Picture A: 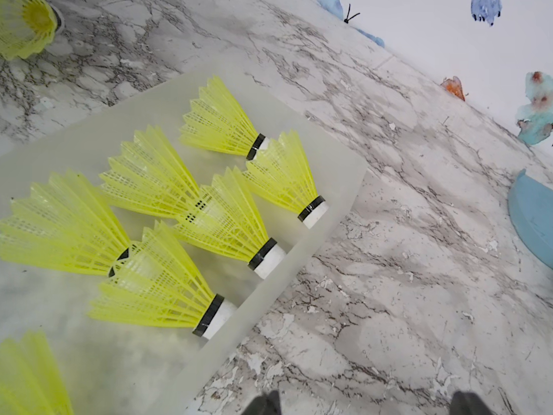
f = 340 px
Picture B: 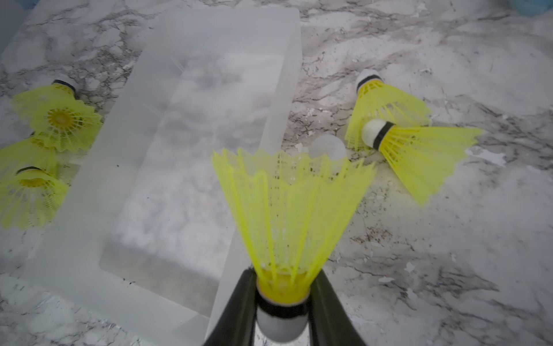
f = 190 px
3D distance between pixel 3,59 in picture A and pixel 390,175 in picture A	37.0 cm
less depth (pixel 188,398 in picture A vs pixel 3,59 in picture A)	pixel 188,398 in picture A
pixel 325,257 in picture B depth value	7.8 cm
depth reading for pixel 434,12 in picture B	23.0 cm
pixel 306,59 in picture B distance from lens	24.3 cm
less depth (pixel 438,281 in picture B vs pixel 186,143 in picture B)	pixel 438,281 in picture B
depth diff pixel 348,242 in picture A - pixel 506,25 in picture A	-7.9 cm
